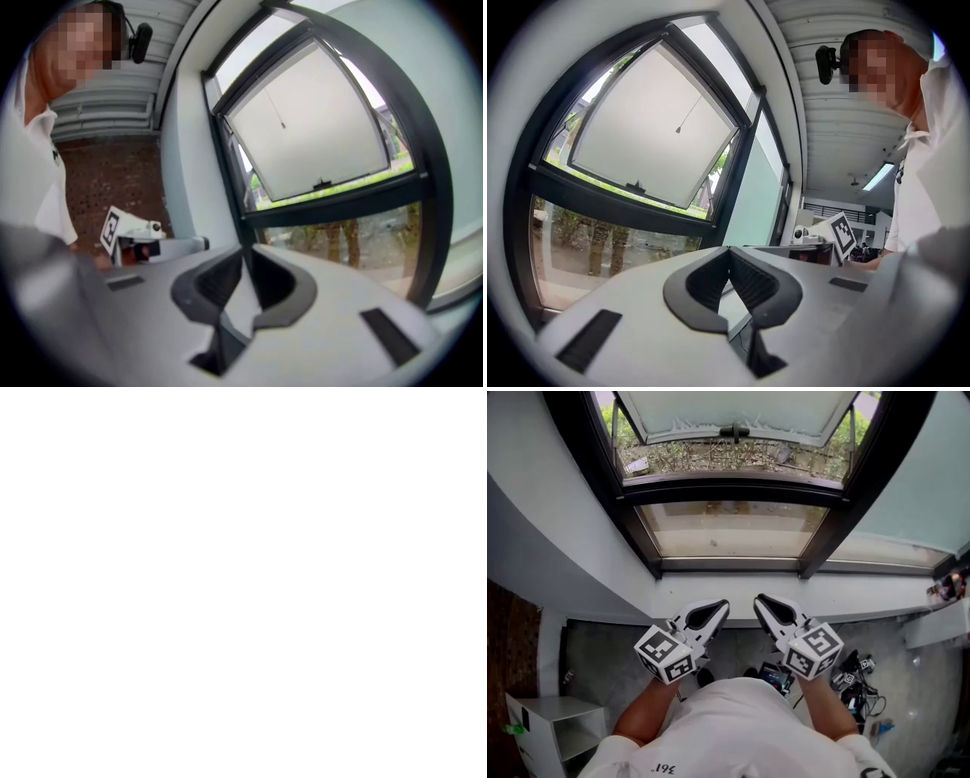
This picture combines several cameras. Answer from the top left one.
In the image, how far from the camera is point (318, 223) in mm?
388

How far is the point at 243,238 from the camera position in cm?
67.9

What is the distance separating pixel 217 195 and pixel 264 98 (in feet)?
2.270

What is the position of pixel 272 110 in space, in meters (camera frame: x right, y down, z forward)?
(0.175, -0.508, 0.619)

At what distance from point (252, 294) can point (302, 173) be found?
90.7 cm

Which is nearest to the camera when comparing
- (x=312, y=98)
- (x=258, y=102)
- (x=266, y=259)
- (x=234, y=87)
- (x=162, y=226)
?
(x=266, y=259)

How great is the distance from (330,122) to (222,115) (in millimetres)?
712

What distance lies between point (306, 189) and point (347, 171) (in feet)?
0.919

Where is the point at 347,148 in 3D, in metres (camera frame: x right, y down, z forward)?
(0.550, -0.224, 0.462)

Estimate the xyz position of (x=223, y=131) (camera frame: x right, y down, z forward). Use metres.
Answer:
(-0.150, -0.412, 0.740)

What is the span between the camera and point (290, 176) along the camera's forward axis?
74.5 centimetres

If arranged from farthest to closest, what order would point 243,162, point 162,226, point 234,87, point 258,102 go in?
point 162,226 > point 243,162 > point 258,102 > point 234,87

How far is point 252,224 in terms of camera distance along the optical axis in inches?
25.12

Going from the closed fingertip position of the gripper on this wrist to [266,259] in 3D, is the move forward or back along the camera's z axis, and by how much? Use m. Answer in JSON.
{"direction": "back", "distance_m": 0.024}

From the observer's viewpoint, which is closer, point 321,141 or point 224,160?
point 321,141

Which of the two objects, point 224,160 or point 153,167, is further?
point 153,167

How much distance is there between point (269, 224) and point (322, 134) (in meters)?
0.571

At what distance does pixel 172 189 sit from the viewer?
840mm

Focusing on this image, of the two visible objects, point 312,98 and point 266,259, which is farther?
point 312,98

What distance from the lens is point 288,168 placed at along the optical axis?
28.70 inches

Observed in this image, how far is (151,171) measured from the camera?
1.346 m

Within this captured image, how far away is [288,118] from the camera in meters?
0.591

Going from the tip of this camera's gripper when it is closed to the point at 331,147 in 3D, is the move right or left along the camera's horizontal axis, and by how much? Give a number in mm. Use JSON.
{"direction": "right", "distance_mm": 489}

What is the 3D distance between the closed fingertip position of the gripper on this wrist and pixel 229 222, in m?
0.605

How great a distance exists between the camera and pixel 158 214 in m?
1.291

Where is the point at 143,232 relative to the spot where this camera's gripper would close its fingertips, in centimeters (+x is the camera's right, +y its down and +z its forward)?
(-16.2, 1.7, 4.1)

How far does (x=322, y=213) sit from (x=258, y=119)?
682 millimetres
